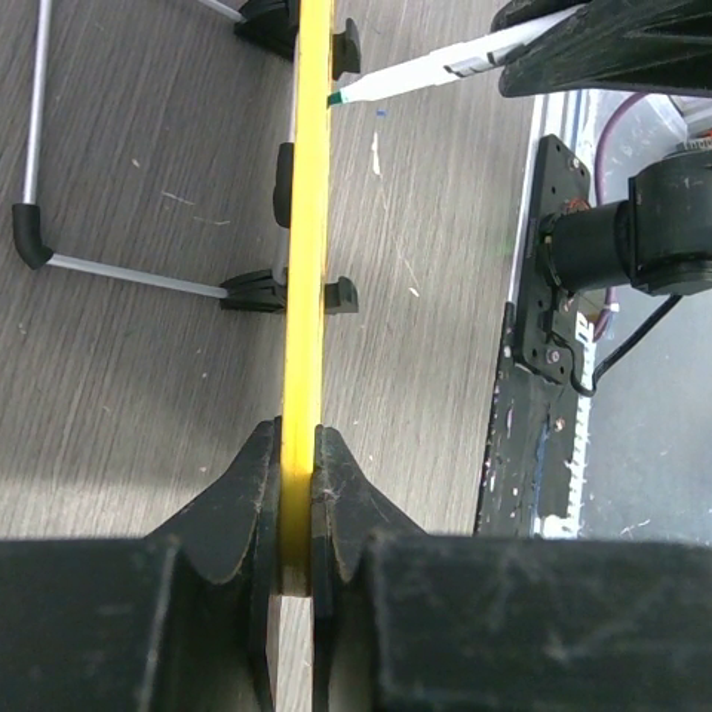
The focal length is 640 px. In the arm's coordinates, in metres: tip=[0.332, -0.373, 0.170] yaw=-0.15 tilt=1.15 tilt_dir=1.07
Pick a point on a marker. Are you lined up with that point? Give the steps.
Marker: pixel (472, 58)
Going straight down, the gripper lands at: (75, 448)
Gap right in the picture ~ 0.056 m
Gap up in the picture ~ 0.113 m
Picture right, in the arm's axes = (cos(yaw), sin(yaw)) = (cos(-0.15), sin(-0.15)) = (0.989, -0.149)
Picture up, in the arm's axes = (-sin(yaw), cos(yaw)) = (0.149, 0.989)
Move = gap right * picture right + gap up * picture up = 0.056 * (0.989, -0.149) + 0.113 * (0.149, 0.989) = (0.072, 0.103) m
New position = tip + move = (0.332, -0.373) + (0.072, 0.103) = (0.404, -0.270) m
Distance to move = sqrt(0.072**2 + 0.103**2) = 0.126 m
Lined up (within 0.02 m)? 0.126 >= 0.02, so no
